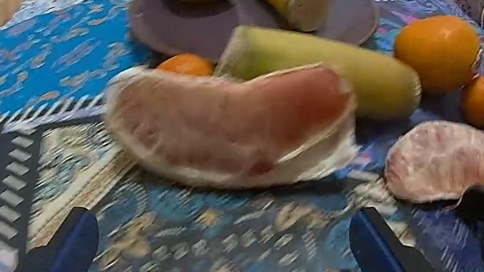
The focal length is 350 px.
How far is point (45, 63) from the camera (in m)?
0.239
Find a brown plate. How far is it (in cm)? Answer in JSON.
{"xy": [166, 25], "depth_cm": 25.5}
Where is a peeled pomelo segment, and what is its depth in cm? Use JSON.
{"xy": [284, 126], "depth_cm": 14.1}
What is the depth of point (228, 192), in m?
0.158
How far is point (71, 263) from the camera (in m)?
0.084
